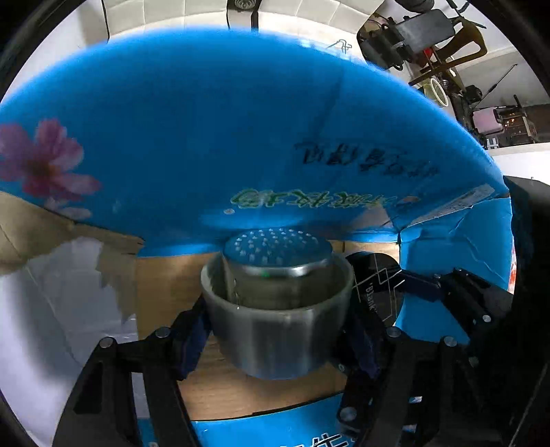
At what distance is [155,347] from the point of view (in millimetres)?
62

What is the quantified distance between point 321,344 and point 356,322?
2.0 cm

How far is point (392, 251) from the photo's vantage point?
0.17 m

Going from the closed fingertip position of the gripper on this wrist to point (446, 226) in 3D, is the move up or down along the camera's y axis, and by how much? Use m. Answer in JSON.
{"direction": "up", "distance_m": 0.042}

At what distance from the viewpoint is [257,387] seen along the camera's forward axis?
0.471 ft

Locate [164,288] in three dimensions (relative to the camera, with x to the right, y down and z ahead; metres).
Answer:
(-0.074, 0.036, 0.122)

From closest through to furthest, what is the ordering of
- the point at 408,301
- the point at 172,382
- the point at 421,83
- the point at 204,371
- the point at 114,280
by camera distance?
the point at 172,382 < the point at 114,280 < the point at 204,371 < the point at 408,301 < the point at 421,83

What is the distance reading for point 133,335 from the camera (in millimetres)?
112

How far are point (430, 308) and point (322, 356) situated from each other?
0.15m

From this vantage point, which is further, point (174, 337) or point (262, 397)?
point (262, 397)

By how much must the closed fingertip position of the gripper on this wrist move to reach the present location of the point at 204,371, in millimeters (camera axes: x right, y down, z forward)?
(-55, 72, 2)

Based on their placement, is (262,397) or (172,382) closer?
(172,382)

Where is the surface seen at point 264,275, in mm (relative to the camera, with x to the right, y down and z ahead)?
(-5, 16, 82)

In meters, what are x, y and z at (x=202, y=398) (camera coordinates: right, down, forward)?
(-0.062, 0.139, 0.129)

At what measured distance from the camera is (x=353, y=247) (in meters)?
0.16

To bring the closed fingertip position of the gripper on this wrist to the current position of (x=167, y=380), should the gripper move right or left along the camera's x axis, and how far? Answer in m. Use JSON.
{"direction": "left", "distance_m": 0.034}

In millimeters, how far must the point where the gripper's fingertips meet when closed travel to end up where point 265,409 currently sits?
124

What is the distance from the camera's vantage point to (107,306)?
0.312 ft

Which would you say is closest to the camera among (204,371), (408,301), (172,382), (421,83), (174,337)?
(172,382)

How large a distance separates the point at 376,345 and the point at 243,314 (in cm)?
5.4

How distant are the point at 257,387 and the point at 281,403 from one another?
32 millimetres

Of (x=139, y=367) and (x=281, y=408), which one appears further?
(x=281, y=408)

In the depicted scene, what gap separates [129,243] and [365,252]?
0.17 meters

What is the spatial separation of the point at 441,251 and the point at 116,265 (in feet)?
0.83

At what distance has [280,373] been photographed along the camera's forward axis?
0.263ft

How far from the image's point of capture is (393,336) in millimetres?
70

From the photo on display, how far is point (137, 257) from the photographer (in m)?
0.12
